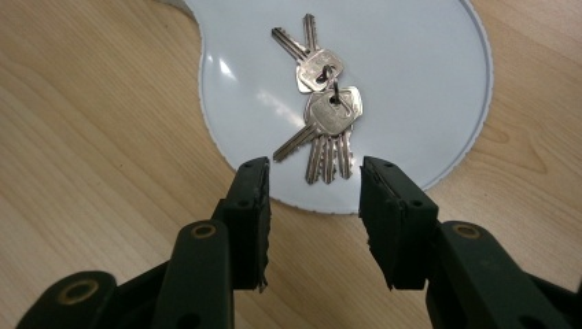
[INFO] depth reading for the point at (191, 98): 8 in
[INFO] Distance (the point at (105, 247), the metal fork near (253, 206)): Not in this picture
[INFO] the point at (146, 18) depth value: 8 in
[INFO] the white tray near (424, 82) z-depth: 7 in
